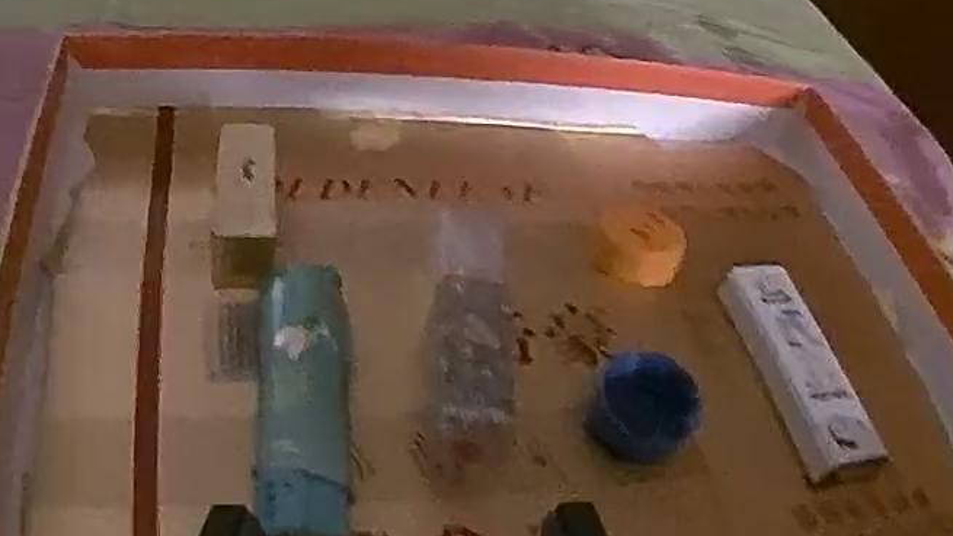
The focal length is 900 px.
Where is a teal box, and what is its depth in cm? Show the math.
Position in the image: (304, 396)
Edge pixels: (256, 407), (351, 407)
Apparent span = 351 − 256 = 95 px
Real span ≈ 2.3 cm
Depth = focal length × real span ÷ apparent span = 900 × 2.3 ÷ 95 = 21.8 cm
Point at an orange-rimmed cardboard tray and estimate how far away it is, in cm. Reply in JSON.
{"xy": [2, 283], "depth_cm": 20.9}
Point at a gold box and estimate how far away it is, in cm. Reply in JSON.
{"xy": [245, 200], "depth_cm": 25.5}
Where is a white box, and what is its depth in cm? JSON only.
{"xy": [796, 373], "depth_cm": 25.2}
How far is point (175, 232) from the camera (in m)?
0.27
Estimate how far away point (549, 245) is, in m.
0.29
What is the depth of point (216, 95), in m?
0.31
